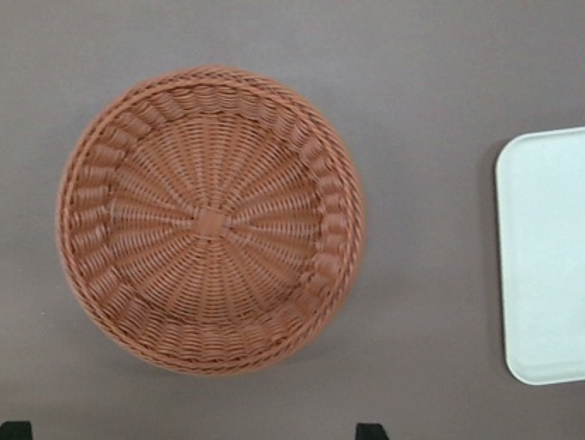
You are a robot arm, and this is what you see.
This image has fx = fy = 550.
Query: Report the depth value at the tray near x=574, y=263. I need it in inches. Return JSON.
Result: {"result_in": 23.6}
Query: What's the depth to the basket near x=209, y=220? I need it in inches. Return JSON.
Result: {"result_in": 21.7}
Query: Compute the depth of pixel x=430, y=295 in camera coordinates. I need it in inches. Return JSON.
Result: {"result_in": 23.3}
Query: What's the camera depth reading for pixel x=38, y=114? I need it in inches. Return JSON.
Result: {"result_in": 21.4}
